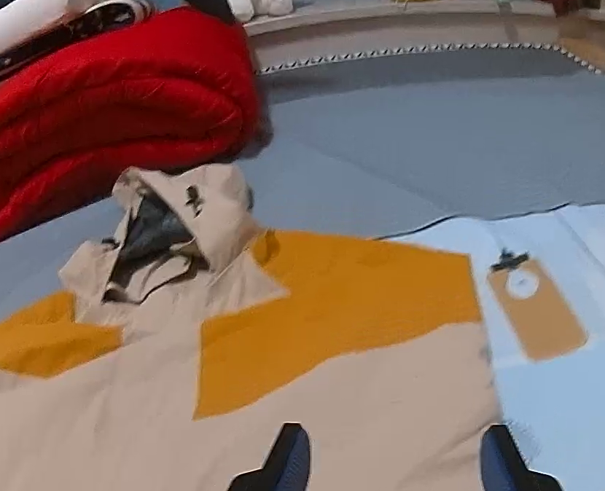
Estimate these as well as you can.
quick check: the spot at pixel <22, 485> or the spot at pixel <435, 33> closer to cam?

the spot at pixel <22, 485>

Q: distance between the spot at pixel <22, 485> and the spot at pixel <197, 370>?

approx. 20.7 centimeters

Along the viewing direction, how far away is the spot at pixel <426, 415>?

approx. 28.3 centimeters

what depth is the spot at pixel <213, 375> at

approx. 35.7 centimeters

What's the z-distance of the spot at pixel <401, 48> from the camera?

approx. 111.1 centimeters

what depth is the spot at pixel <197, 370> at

approx. 37.0 centimeters

